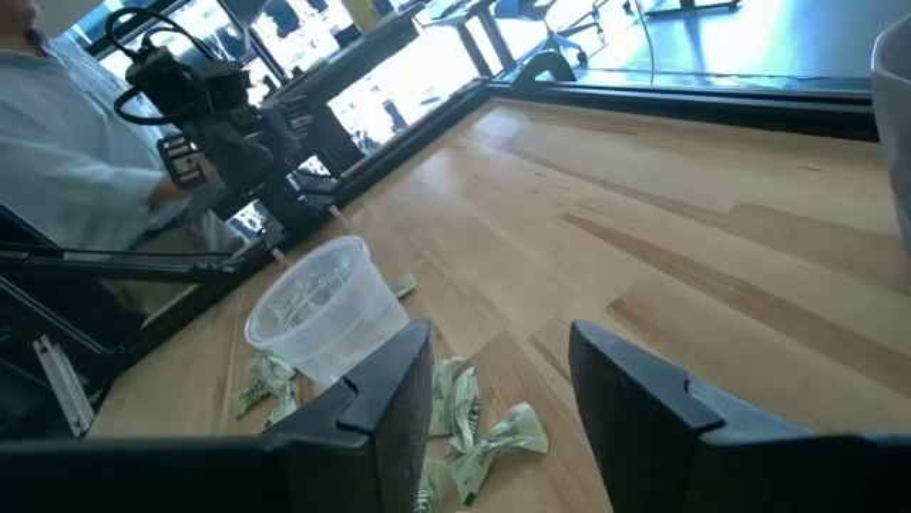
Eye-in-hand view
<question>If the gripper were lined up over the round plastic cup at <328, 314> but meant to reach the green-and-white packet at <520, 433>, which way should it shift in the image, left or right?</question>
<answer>right</answer>
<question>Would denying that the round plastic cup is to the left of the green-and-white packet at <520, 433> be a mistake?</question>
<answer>yes</answer>
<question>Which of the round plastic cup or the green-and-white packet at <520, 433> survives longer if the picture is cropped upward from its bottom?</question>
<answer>the round plastic cup</answer>
